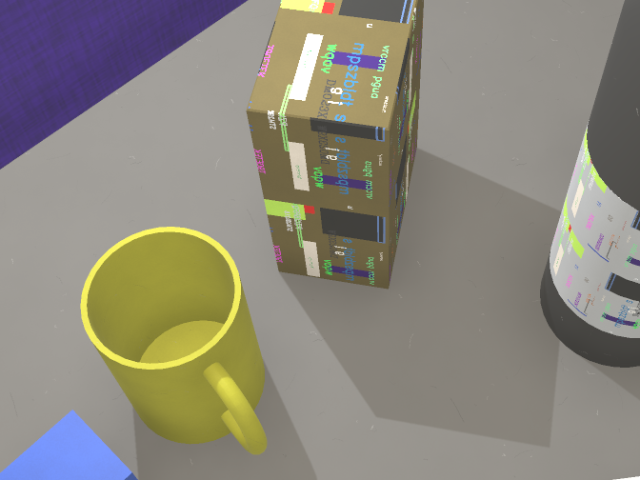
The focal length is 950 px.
Q1. Would you say the mug at (172, 319) is behind the box at (338, 133), depth-wise, from the camera's view?
A1. Yes

Q2. Estimate depth: the surface at (253, 421). Roughly is fine.
A2. 46 cm

Q3. Determine the distance from the box at (338, 133) to the mug at (172, 319). Roughly is fine.
A3. 17 cm

Q4. What's the camera's distance to the surface at (113, 310)? Roughly is fine.
A4. 50 cm

Q5. What distance is the surface at (125, 344) from the camera at? Roughly is fine.
A5. 53 cm

Q6. What is the depth value of the surface at (301, 204)? Roughly is fine.
A6. 51 cm

Q7. what depth is the surface at (621, 337) at
Roughly is fine.
A7. 51 cm

Q8. For this image, determine the depth of the surface at (606, 275). Roughly is fine.
A8. 47 cm

